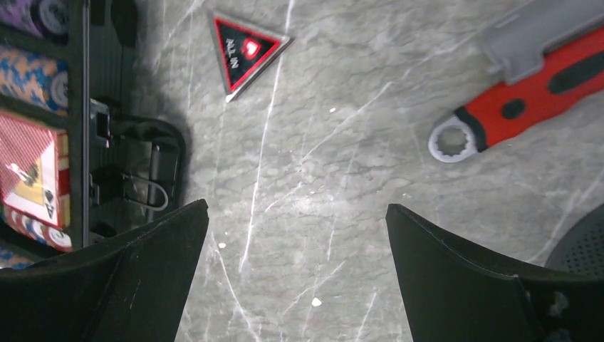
Question: I'd like to know which is nearer the camera: point (532, 61) or point (424, 161).
Answer: Point (532, 61)

Question: depth of point (373, 54)
Answer: 21.7cm

Question: the depth at point (401, 65)?
Answer: 21.5cm

Question: For the log: distance between point (401, 65) and point (532, 61)?
Answer: 7.6cm

Question: Quick one: depth of point (20, 42)?
Answer: 22.7cm

Question: Quick one: depth of point (323, 87)?
Answer: 23.3cm

Question: How long would a straight line from point (424, 161) to point (301, 167) be?
Answer: 9.6cm

Question: the camera and point (301, 167) more than 20cm apart? (Y/N)
Answer: Y

